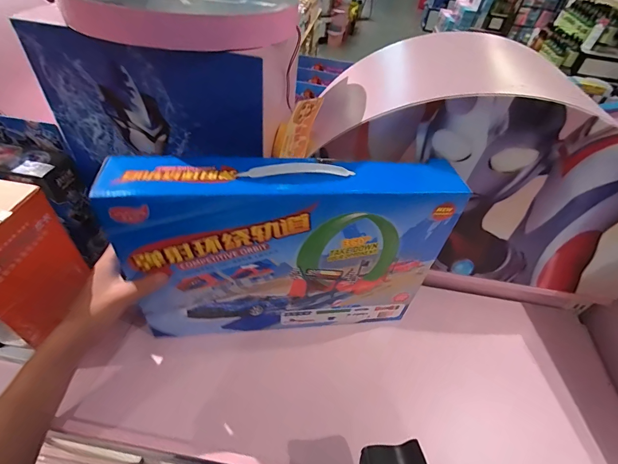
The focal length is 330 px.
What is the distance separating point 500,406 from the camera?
1.635ft

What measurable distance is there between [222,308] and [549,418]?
1.620ft

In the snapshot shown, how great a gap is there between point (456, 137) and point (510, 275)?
0.28m

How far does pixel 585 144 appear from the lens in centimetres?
39.0

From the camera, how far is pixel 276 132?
51.9 cm

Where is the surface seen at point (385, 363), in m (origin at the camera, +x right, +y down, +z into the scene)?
(0.120, 0.208, 0.528)

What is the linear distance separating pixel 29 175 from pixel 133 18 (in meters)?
0.27

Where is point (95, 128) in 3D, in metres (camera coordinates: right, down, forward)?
(-0.302, -0.146, 0.473)

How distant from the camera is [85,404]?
0.44 metres

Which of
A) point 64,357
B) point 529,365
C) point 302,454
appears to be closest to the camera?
point 64,357

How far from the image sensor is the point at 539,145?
1.316 feet

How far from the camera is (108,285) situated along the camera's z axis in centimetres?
39.6

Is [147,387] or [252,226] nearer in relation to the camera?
[252,226]

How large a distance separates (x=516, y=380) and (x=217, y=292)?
0.48 m

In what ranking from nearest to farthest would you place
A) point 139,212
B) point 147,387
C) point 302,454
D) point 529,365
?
point 139,212 < point 302,454 < point 147,387 < point 529,365

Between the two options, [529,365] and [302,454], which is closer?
[302,454]

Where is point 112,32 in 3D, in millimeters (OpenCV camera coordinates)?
(-212, -215, 361)

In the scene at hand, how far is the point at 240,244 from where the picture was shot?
38.6cm

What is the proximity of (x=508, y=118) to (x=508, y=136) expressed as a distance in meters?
0.02

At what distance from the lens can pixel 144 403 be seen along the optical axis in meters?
0.45

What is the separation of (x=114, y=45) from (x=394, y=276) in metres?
0.45

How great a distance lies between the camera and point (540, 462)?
0.45m

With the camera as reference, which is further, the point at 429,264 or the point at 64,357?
the point at 429,264
